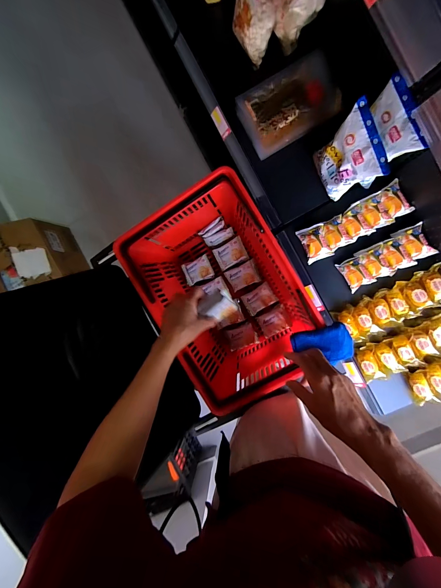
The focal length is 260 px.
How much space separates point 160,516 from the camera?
1.096m

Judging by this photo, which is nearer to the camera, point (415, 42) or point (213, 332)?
point (415, 42)

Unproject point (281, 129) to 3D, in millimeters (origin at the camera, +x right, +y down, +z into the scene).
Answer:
(175, -469, 739)

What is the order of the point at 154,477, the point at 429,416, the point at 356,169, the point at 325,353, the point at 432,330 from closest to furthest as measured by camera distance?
the point at 325,353 < the point at 356,169 < the point at 432,330 < the point at 154,477 < the point at 429,416

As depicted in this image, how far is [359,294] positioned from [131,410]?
74.9 centimetres

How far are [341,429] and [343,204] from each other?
0.711 m

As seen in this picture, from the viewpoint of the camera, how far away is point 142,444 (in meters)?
0.394

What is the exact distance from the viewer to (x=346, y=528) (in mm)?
278

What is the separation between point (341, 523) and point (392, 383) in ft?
2.442

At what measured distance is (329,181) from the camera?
0.742 m

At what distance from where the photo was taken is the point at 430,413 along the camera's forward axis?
1284 mm

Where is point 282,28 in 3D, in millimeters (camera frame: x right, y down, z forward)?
(172, -737, 723)

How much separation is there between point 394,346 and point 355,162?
21.96 inches

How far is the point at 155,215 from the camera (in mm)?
592

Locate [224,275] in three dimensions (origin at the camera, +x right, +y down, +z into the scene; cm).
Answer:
(1.2, -5.7, 81.1)

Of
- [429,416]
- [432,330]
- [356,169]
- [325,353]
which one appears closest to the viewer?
[325,353]

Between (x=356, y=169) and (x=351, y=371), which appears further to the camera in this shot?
(x=351, y=371)

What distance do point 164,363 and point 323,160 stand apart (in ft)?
2.244

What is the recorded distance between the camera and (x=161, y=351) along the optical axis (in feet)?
1.474

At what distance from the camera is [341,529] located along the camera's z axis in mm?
274

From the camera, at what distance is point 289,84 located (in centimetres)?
72.1

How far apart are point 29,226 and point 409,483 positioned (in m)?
1.461

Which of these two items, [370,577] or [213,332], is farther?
[213,332]
